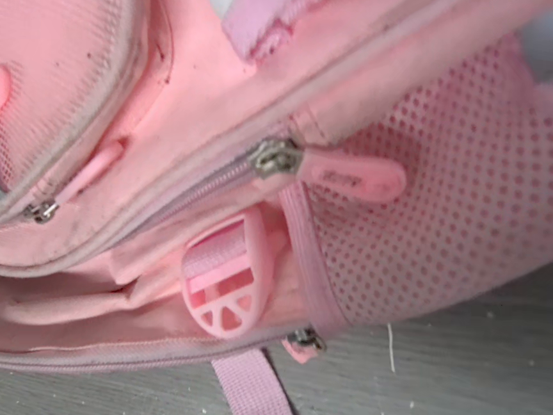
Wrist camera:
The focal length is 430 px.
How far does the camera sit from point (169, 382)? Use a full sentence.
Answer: In camera coordinates, point (169, 382) has a depth of 18.8 cm.
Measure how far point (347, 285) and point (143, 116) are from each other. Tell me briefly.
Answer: Straight-line distance, point (347, 285) to point (143, 116): 8.0 cm.
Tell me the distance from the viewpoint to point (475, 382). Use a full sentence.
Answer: The distance from the camera to point (475, 382) is 14.5 cm.
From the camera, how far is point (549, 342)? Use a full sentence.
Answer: In this image, the depth of point (549, 342) is roughly 13.9 cm.
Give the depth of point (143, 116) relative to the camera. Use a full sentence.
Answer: Point (143, 116) sits 13.6 cm from the camera.
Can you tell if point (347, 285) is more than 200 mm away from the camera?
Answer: no
